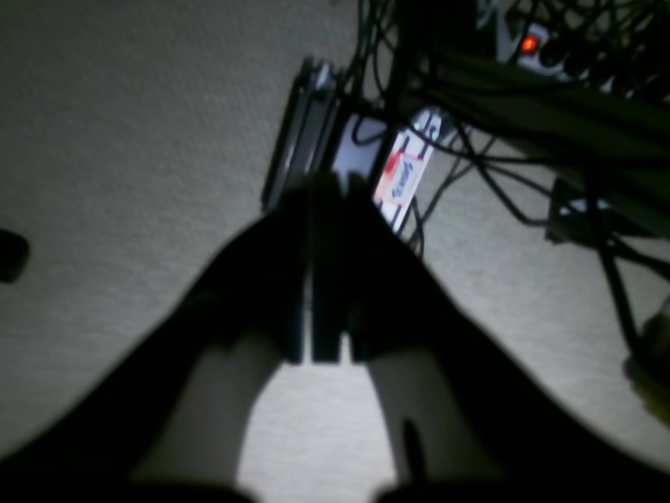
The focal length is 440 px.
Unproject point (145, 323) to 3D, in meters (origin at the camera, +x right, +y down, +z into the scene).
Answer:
(-0.338, 0.128, 0.781)

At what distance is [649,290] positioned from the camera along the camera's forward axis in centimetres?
94.7

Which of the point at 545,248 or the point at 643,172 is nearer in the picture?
the point at 643,172

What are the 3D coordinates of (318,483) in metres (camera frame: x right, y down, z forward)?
(-0.040, 0.545, 1.044)

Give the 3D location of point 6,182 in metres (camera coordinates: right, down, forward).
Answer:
(-0.485, -0.101, 0.636)

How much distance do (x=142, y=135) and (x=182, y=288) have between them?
0.872ft

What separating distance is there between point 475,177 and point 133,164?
0.554 m

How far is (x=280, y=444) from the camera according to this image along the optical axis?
0.967 metres

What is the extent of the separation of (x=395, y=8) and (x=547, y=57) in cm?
22.1

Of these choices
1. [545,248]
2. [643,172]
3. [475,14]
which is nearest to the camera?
[643,172]

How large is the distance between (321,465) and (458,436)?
1067 millimetres

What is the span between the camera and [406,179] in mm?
659

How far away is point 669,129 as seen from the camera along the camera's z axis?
248 millimetres

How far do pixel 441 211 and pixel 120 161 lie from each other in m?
0.531

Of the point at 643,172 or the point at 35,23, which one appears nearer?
the point at 643,172

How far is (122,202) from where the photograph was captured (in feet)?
2.205

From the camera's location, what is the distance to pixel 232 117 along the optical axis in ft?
2.084

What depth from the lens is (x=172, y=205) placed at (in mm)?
684

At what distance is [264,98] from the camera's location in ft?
2.063

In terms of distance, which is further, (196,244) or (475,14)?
(196,244)

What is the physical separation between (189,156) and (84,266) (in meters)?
0.261

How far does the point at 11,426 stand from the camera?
84.9cm

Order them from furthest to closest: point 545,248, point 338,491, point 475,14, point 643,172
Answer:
point 338,491 > point 545,248 > point 475,14 > point 643,172
